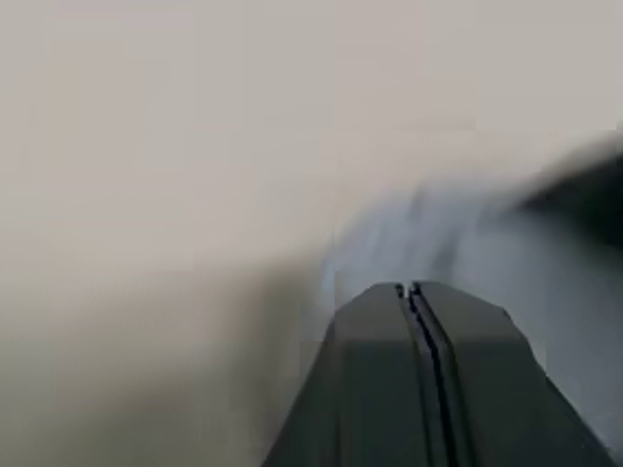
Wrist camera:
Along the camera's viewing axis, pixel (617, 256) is 173 mm out.
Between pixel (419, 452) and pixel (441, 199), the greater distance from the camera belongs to pixel (441, 199).
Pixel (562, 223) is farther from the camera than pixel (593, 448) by 106 mm.
